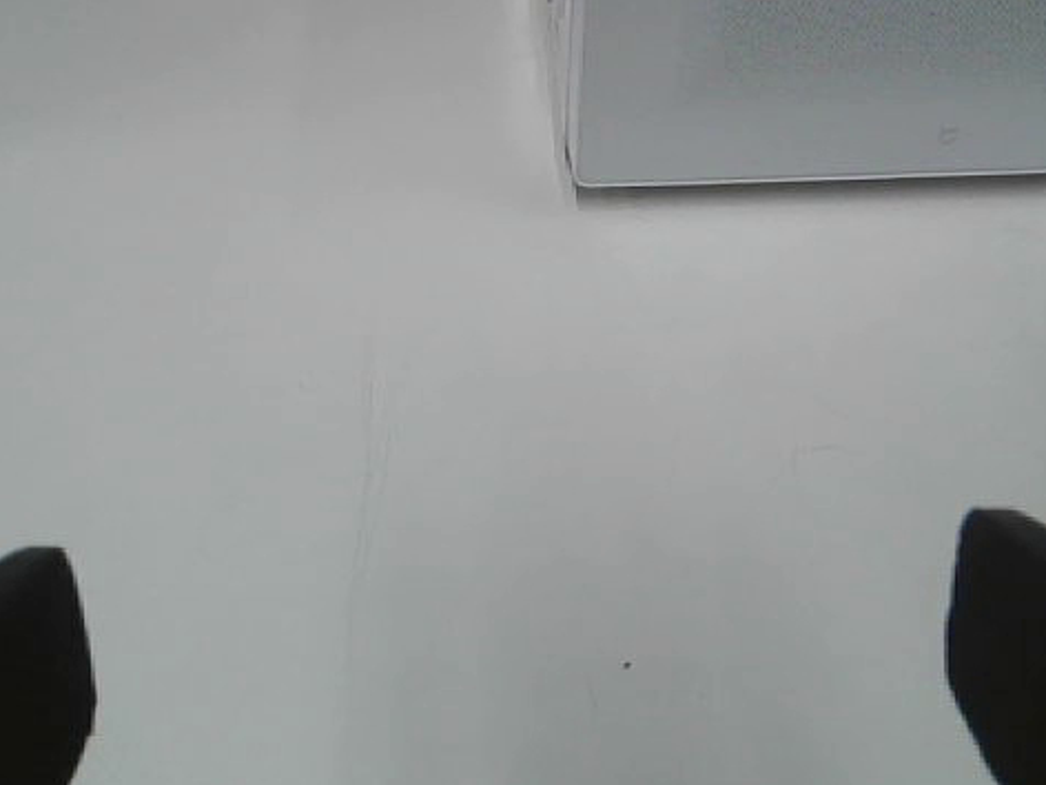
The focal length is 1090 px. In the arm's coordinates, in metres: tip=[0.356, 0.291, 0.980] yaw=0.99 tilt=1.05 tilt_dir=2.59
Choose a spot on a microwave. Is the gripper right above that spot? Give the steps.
Microwave: pixel (767, 16)
Where the gripper would land: below the image
Offset right in the image ≈ 0.098 m
Offset up in the image ≈ 0.344 m
Image right, in the arm's axes = (cos(yaw), sin(yaw)) = (cos(0.99), sin(0.99)) = (0.549, 0.836)
Image up, in the arm's axes = (-sin(yaw), cos(yaw)) = (-0.836, 0.549)
Move = offset right × image right + offset up × image up = 0.098 × (0.549, 0.836) + 0.344 × (-0.836, 0.549) = (-0.234, 0.271) m
New position = tip + move = (0.356, 0.291) + (-0.234, 0.271) = (0.122, 0.562) m
Length of the move = √((-0.234)² + 0.271²) = 0.358 m
Lined up (within 0.02 m)? 0.358 ≥ 0.02, so no
